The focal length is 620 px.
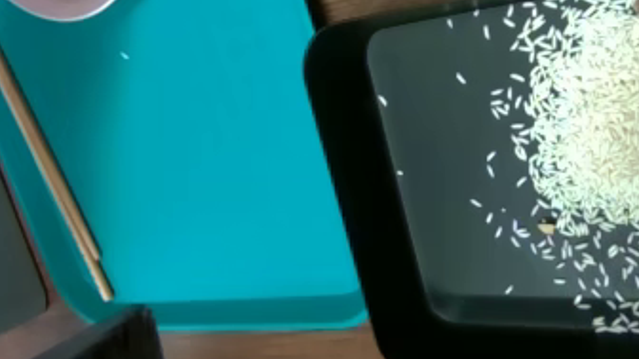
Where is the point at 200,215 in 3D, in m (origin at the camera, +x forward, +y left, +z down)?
(0.423, 0.074, 0.022)

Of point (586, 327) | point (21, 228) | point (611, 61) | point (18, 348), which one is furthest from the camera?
point (18, 348)

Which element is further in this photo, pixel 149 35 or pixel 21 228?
pixel 21 228

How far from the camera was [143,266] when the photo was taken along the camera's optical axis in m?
0.476

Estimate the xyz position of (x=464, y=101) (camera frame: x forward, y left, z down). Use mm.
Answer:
(286, -69, -37)

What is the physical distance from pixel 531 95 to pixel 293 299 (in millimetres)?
209

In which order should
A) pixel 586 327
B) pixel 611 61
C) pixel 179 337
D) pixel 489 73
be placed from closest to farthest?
pixel 611 61 → pixel 489 73 → pixel 586 327 → pixel 179 337

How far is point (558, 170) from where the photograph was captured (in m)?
0.272

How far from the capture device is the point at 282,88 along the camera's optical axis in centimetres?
34.7

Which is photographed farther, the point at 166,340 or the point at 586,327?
the point at 166,340

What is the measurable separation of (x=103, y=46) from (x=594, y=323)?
334 mm

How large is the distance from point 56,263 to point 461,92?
1.189 feet

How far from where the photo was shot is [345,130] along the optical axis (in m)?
0.305

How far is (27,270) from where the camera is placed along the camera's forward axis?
1.762 ft

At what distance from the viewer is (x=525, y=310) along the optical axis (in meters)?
0.312

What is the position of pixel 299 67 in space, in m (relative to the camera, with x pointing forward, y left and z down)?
(0.335, 0.010, -0.061)

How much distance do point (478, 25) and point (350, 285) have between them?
177 mm

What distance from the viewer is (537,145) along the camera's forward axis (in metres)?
0.274

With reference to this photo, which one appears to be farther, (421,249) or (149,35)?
(149,35)

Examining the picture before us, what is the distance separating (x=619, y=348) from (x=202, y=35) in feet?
0.913

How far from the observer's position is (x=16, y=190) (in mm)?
506

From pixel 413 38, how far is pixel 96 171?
0.891 feet

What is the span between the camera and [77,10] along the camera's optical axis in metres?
0.390
